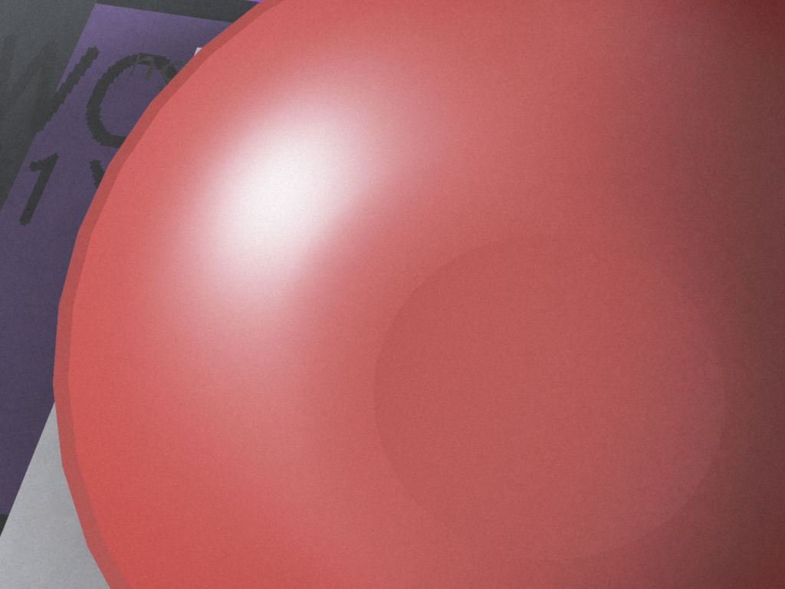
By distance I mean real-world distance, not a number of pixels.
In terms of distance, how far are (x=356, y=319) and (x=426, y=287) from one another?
0.018 m

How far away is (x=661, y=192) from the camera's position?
28.1 cm

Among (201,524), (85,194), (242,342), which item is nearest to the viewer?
(201,524)

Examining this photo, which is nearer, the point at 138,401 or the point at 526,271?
the point at 138,401

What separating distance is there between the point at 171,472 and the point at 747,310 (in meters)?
0.133

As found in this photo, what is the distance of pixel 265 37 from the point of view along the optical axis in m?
0.265

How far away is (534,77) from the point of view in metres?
0.285

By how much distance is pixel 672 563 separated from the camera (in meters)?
0.244

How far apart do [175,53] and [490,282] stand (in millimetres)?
114

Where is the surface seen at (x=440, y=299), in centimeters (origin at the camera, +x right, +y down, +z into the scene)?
(1.1, 0.1, 27.8)

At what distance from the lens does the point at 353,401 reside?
26.9cm

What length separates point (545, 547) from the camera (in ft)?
0.819

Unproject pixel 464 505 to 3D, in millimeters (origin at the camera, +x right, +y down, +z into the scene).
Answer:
(16, 46, 256)

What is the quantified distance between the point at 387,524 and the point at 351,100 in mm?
100

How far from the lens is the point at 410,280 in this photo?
0.281 metres

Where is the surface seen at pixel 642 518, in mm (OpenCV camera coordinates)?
(53, 48, 250)

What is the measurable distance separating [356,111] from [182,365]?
7.4 cm

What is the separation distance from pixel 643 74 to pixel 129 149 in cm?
12.1

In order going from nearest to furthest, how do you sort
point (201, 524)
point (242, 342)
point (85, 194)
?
point (201, 524) < point (242, 342) < point (85, 194)

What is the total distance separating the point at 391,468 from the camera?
0.261 m

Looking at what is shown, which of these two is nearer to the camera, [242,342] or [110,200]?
[110,200]

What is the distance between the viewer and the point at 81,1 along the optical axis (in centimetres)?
33.7

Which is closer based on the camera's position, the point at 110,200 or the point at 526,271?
the point at 110,200
